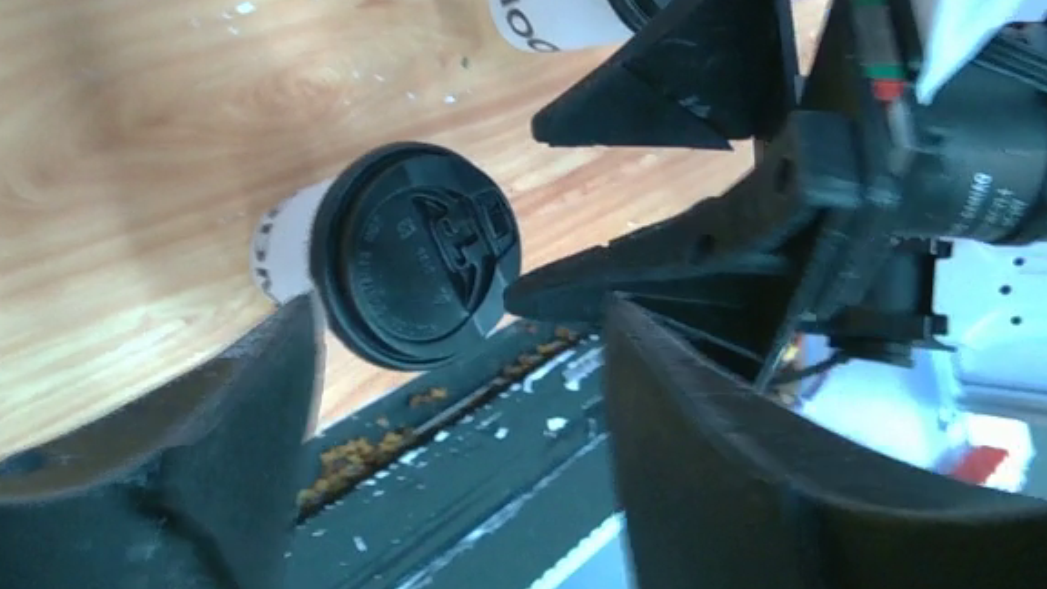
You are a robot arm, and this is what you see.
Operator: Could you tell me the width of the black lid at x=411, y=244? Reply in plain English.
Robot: The breadth of the black lid at x=411, y=244 is about 85 mm.
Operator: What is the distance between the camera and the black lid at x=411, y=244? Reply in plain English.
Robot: From where the picture was taken, the black lid at x=411, y=244 is about 298 mm away.
